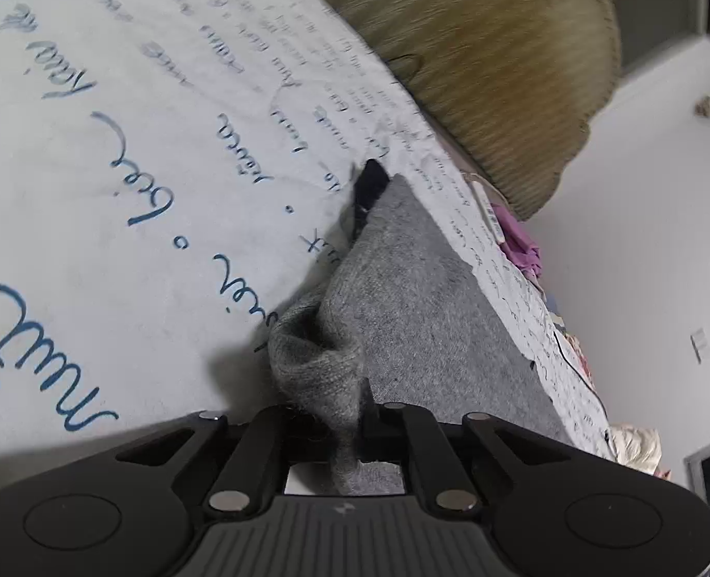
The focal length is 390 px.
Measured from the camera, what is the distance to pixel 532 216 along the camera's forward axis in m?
2.055

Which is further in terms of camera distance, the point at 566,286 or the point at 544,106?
the point at 566,286

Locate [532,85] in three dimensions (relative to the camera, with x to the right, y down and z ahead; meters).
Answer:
(0.594, -0.675, 1.056)

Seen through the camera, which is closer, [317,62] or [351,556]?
[351,556]

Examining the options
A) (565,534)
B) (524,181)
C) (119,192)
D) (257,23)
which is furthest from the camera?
(524,181)

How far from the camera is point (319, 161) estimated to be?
0.232m

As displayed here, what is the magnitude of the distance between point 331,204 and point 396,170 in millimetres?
152

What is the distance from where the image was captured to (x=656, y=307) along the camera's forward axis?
1588 millimetres

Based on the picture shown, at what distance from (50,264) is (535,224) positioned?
2297 millimetres

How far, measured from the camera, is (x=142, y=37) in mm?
141

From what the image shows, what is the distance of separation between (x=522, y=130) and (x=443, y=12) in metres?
0.677

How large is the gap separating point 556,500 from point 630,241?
2222 millimetres

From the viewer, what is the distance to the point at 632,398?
1.611 meters

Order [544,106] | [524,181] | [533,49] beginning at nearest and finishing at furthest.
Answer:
[533,49] < [544,106] < [524,181]

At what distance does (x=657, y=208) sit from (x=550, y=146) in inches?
34.01

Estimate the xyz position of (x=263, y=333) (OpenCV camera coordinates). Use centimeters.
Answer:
(-3.2, 1.6, 13.0)

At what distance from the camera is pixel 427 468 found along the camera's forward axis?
2.78 inches

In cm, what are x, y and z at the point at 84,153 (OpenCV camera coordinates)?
(-8.7, -4.4, 9.7)

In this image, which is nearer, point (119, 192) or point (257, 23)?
point (119, 192)

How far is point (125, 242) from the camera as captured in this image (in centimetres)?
10.0

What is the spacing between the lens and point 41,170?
81 millimetres

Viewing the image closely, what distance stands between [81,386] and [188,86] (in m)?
0.147

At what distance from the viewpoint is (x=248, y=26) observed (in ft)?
0.826
